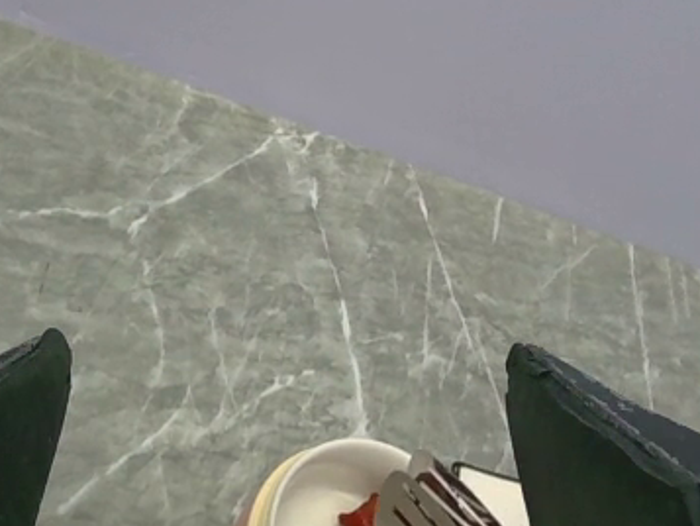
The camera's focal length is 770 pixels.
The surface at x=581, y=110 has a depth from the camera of 63 centimeters.
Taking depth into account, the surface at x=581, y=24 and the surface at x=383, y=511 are 40 centimeters apart.
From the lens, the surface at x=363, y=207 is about 58 centimeters away.
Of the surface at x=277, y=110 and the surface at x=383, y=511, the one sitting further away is the surface at x=277, y=110.
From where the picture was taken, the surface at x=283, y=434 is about 42 centimeters away.
